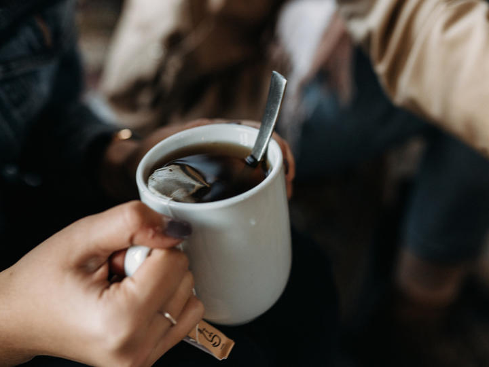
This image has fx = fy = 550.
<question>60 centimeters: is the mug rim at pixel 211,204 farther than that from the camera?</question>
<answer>no</answer>
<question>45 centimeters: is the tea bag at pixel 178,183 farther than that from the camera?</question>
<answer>no</answer>
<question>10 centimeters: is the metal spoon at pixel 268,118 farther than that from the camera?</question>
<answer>yes</answer>
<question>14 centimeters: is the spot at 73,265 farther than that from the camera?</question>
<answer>yes</answer>
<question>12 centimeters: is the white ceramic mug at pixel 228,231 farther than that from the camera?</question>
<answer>yes</answer>
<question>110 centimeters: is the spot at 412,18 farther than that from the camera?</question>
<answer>no</answer>
